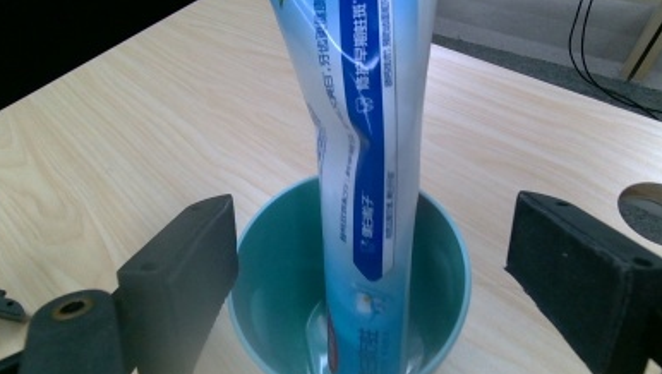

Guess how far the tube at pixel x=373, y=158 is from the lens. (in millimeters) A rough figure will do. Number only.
111

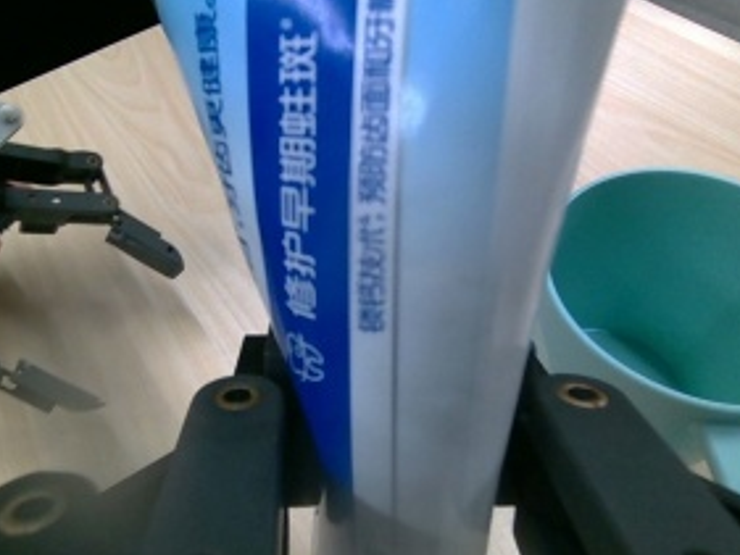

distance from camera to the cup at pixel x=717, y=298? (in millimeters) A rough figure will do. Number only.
223

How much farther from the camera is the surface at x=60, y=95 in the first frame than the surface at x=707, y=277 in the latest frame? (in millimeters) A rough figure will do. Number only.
191

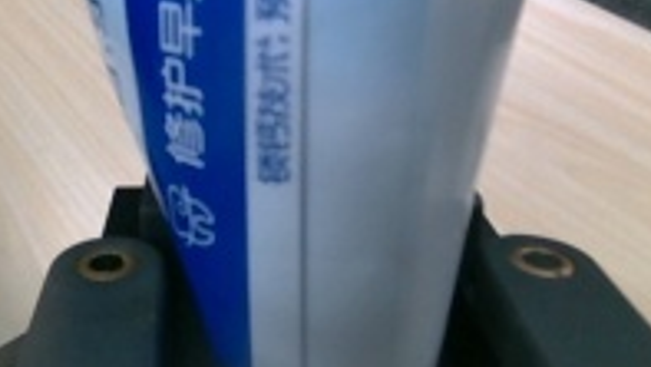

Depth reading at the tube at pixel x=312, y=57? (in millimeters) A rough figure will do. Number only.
55

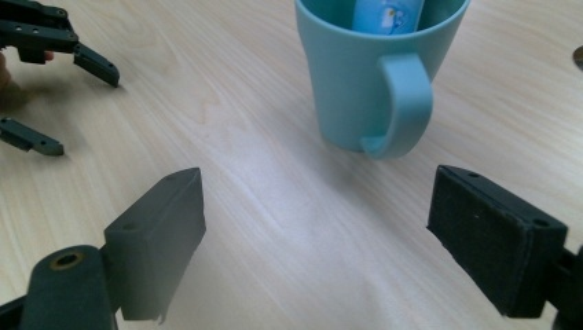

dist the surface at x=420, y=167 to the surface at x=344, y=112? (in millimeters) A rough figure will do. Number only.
71

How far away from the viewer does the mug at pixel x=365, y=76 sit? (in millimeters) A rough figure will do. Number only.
152

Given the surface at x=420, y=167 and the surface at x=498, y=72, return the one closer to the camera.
surface at x=420, y=167

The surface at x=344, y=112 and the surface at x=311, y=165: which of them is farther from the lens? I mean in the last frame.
surface at x=311, y=165

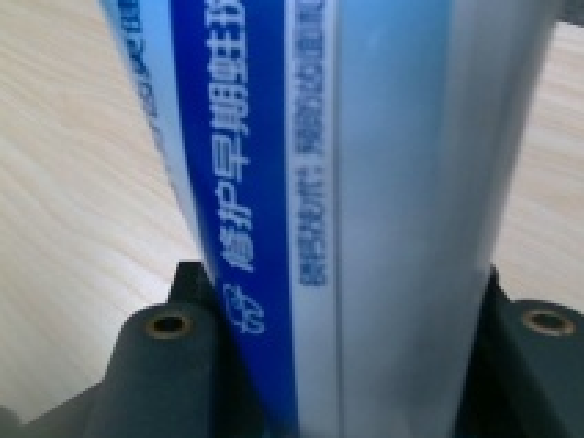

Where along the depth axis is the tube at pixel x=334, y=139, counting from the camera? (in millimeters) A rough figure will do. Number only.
54

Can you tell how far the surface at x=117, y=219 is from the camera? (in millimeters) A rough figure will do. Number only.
281

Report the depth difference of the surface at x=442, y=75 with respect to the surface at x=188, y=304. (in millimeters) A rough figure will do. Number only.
-28

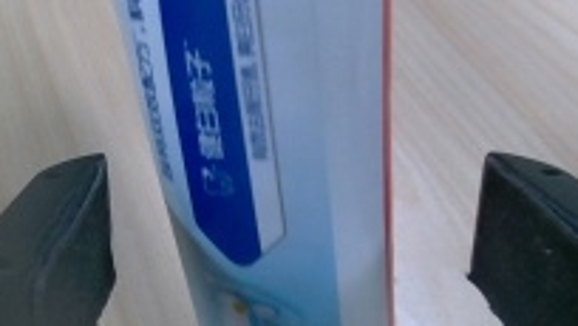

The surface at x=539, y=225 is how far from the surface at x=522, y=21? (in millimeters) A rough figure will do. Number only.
233

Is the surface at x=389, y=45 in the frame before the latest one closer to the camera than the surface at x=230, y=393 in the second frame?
Yes

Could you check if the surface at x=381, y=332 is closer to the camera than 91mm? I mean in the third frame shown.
Yes

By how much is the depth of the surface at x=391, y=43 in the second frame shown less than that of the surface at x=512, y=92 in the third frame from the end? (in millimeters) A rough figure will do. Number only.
186

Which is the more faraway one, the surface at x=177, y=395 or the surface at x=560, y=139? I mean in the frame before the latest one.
surface at x=560, y=139

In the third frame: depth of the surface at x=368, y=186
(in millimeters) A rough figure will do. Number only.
62

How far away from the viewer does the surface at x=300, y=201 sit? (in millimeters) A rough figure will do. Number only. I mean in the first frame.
167

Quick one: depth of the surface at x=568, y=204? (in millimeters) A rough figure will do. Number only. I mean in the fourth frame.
184

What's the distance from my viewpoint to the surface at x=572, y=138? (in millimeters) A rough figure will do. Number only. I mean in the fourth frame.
208

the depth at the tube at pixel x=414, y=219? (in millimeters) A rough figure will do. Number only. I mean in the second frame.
55

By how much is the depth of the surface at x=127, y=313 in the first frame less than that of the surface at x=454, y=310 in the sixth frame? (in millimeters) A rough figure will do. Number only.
155

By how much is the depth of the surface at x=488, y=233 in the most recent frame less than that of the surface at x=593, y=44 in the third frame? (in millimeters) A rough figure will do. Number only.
318

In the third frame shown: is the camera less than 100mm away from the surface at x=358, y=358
Yes

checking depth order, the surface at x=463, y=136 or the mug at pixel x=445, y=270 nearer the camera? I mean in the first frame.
mug at pixel x=445, y=270

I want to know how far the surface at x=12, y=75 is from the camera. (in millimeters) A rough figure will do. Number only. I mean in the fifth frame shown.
370

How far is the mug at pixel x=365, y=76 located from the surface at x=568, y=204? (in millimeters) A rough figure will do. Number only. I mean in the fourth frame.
155

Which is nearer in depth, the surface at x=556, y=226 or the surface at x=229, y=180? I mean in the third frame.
surface at x=229, y=180

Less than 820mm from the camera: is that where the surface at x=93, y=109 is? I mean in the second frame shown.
Yes

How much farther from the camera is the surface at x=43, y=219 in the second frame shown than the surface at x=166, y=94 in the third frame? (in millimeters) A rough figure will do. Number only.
189

